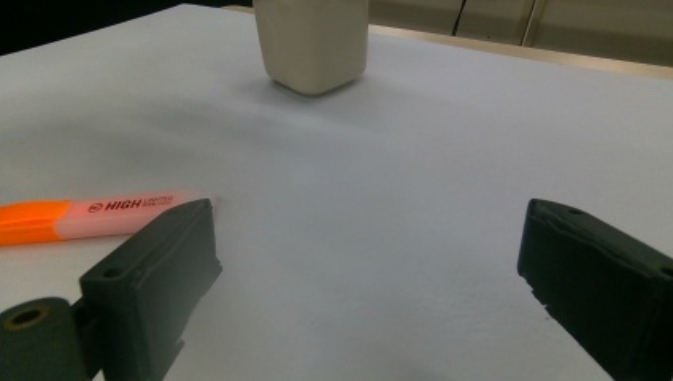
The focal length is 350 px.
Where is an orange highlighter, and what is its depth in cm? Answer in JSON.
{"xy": [35, 221], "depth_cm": 18.6}
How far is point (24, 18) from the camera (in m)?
0.627
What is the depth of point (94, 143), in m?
0.270
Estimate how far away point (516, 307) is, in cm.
15.7
